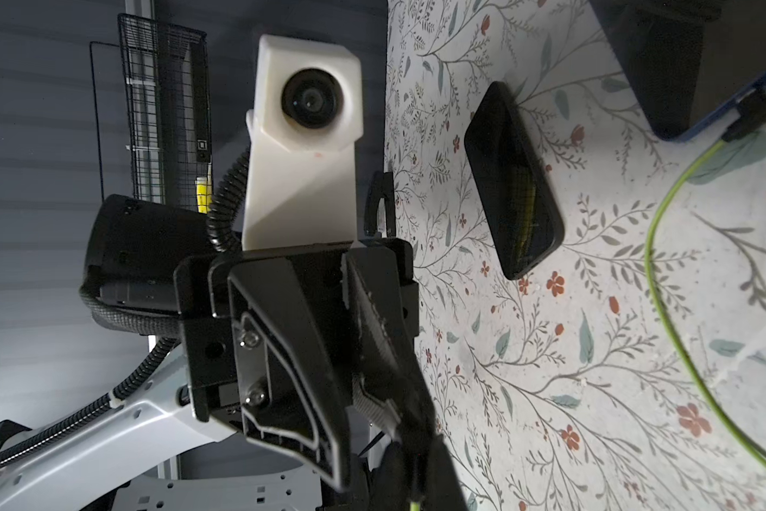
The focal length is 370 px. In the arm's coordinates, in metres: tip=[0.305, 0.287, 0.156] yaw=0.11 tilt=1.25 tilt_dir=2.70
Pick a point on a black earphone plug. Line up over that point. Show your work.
Black earphone plug: pixel (417, 478)
Where the gripper would land: (759, 402)
Gap right in the picture ≈ 0.011 m, after correcting for the viewing angle (in raw pixels, the point is left of the landing spot)
Gap up in the picture ≈ 0.004 m
Picture right, in the arm's axes = (cos(yaw), sin(yaw)) = (cos(0.11), sin(0.11)) = (0.994, 0.110)
Picture up, in the arm's axes = (-sin(yaw), cos(yaw)) = (-0.110, 0.994)
Move = gap right · picture right + gap up · picture up = 0.011 · (0.994, 0.110) + 0.004 · (-0.110, 0.994) = (0.010, 0.005) m
Goal = tip + move = (0.305, 0.287) + (0.010, 0.005) = (0.315, 0.292) m
Distance to move = √(0.010² + 0.005²) = 0.011 m
Lined up already (within 0.02 m)? 0.011 < 0.02, so yes
